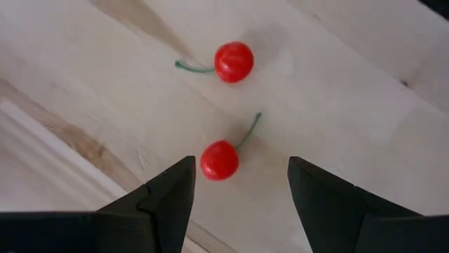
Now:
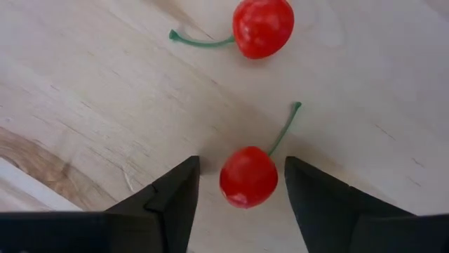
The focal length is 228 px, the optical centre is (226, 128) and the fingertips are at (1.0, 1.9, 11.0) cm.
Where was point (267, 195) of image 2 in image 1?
[232, 173]
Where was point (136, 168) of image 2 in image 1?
[146, 151]
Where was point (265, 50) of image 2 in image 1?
[235, 77]
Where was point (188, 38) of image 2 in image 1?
[186, 65]
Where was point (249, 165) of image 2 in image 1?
[219, 152]
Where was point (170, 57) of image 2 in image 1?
[174, 78]
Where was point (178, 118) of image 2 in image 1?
[178, 120]
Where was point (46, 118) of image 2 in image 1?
[91, 115]
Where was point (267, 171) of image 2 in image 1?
[232, 157]
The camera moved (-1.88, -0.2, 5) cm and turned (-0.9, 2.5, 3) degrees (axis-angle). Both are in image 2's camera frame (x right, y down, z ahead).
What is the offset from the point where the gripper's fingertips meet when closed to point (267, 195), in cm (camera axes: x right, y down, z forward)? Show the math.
Match in image 1: (232, 173)
Lens distortion: small
Corrected for the turn = (232, 173) rotated by (0.9, -2.5, -3) degrees = (224, 169)
Parallax in x = 224 - 267 = -43 px
Pixels from centre = 224 - 226 = -2 px
Depth = (focal length * move right - pixels from centre * move ahead) / parallax = (228 * (-1.88) - (-2) * 5) / (-43) = (-428.64 - (-10)) / (-43) = -418.64 / (-43) = 9.7 cm
Right of the camera = (x - centre x) * depth / focal length = (267 - 226) * 9.7 / 228 = 1.7 cm
Down from the camera = (y - centre y) * depth / focal length = (195 - 128) * 9.7 / 228 = 2.9 cm
Offset = (right, down, depth) - fingertips = (1.7, 2.9, 9.7) - (1.0, 1.9, 11.0) = (0.7, 1.0, -1.3) cm
Is that point where the fingertips would close? yes
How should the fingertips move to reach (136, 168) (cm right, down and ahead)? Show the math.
Match in image 1: (146, 151)
Lens distortion: small
Corrected for the turn = (146, 151) rotated by (0.9, -2.5, -3) degrees = (136, 152)
Parallax in y = 152 - 168 = -16 px
Pixels from centre = 152 - 128 = 24 px
Depth = (focal length * move down - pixels from centre * move ahead) / parallax = (228 * (-0.2) - 24 * 5) / (-16) = (-45.6 - 120) / (-16) = -165.6 / (-16) = 10.3 cm
Right of the camera = (x - centre x) * depth / focal length = (136 - 226) * 10.3 / 228 = -4.1 cm
Down from the camera = (y - centre y) * depth / focal length = (168 - 128) * 10.3 / 228 = 1.8 cm
Offset = (right, down, depth) - fingertips = (-4.1, 1.8, 10.3) - (1.0, 1.9, 11.0) = (-5.1, -0.1, -0.7) cm
Is that point where the fingertips would close? no
